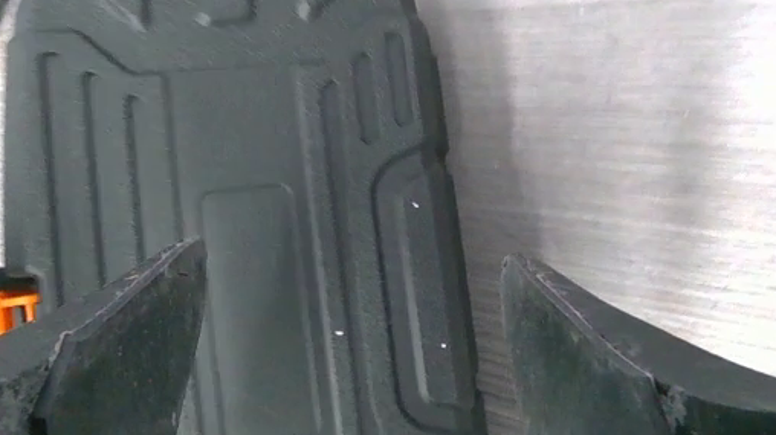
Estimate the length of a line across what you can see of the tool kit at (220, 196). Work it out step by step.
True size ≈ 13.8 cm
Opposite edges: (5, 225), (445, 167)
Size in the image = √((445 − 5)² + (225 − 167)²) = 444 px
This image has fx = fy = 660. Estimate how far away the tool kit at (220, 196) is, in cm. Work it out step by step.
Depth = focal length × true size ÷ size in the image = 660 × 13.8 ÷ 444 = 20.5 cm
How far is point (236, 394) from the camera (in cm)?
20.1
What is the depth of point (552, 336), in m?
0.11
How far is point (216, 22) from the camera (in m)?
0.21
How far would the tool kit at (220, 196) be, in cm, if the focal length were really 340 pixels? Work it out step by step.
Depth = focal length × true size ÷ size in the image = 340 × 13.8 ÷ 444 = 10.6 cm
